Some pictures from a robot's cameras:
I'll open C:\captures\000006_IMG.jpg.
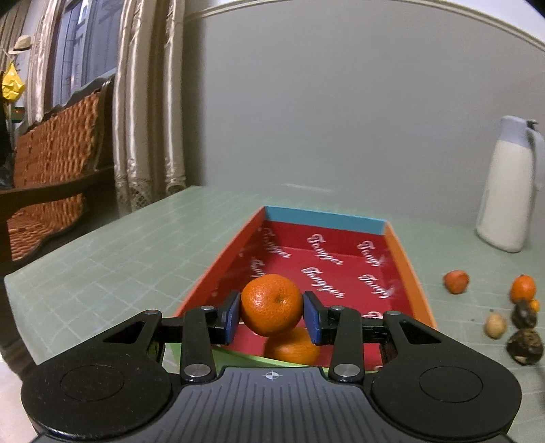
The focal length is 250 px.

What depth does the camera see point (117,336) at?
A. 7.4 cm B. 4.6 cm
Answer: A. 7.4 cm
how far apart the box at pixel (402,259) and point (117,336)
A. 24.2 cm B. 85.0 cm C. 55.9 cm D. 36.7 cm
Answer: A. 24.2 cm
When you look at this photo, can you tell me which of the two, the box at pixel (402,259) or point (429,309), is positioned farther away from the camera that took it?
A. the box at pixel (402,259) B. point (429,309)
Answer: A. the box at pixel (402,259)
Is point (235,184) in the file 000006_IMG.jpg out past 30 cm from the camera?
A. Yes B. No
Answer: A. Yes
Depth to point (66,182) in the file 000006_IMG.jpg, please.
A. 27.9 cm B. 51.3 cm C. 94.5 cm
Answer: B. 51.3 cm
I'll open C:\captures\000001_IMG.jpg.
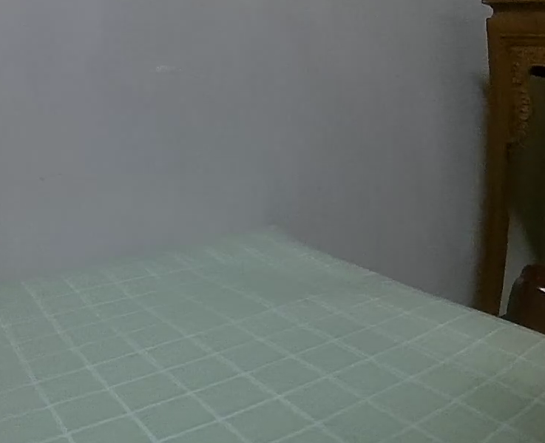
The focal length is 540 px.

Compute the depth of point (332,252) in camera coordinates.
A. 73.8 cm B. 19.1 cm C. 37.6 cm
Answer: A. 73.8 cm
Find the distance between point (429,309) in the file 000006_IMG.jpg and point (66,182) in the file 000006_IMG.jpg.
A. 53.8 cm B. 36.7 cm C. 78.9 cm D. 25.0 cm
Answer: C. 78.9 cm
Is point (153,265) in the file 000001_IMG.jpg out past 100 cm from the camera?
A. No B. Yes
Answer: A. No
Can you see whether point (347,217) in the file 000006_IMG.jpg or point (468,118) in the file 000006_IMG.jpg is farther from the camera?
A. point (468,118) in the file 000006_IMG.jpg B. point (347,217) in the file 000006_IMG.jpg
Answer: A. point (468,118) in the file 000006_IMG.jpg
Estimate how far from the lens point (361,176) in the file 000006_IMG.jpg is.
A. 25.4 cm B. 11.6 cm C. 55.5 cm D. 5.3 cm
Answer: C. 55.5 cm
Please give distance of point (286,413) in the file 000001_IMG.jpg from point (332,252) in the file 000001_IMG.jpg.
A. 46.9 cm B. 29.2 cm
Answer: A. 46.9 cm
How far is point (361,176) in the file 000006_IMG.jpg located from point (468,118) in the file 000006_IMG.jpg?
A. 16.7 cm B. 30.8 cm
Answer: B. 30.8 cm
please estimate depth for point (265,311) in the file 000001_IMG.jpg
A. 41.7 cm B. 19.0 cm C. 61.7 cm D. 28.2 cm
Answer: A. 41.7 cm
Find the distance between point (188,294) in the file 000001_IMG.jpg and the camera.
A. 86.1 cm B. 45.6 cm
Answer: B. 45.6 cm
